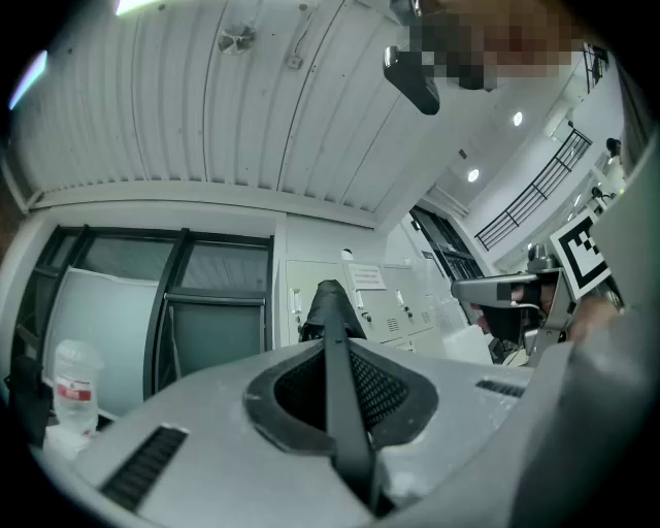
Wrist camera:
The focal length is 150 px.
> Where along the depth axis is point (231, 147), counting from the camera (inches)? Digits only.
39.6
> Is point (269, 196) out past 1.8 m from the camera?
Nope
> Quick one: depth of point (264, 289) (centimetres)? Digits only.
139.2
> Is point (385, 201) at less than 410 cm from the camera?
Yep
